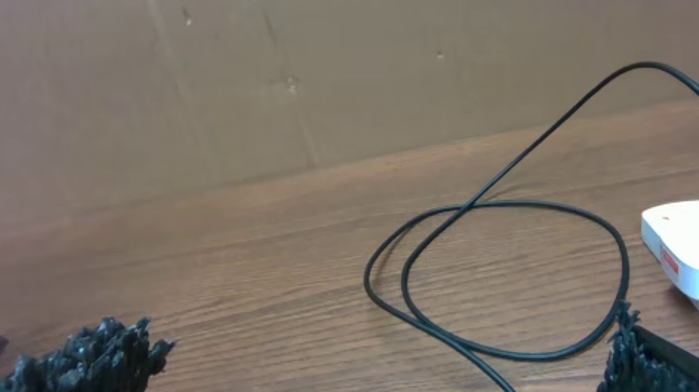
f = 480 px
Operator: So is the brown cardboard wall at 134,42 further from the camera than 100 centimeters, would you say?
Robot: no
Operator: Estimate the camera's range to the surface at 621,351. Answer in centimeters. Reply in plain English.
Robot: Along the camera's viewing axis, the surface at 621,351 is 9 centimeters out.
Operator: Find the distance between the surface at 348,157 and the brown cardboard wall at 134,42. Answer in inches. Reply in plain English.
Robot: The surface at 348,157 and the brown cardboard wall at 134,42 sit about 12 inches from each other.
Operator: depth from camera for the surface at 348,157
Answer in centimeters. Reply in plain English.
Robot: The range from the camera to the surface at 348,157 is 65 centimeters.
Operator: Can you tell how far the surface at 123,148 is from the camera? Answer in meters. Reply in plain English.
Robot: Relative to the camera, the surface at 123,148 sits at a depth of 0.69 meters.
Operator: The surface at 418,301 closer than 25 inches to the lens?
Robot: yes
